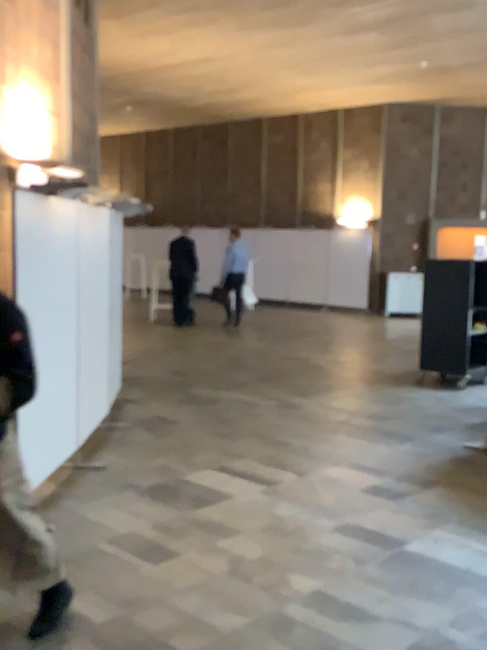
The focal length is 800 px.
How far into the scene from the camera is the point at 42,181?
484 cm

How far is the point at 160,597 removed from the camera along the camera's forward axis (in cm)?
374

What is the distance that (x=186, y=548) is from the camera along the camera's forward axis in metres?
4.32

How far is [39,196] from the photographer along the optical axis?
4997 mm

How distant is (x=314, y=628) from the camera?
11.4 feet

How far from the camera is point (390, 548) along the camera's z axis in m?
4.36

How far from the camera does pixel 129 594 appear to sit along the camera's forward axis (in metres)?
3.78

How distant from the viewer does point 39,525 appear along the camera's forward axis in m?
3.38
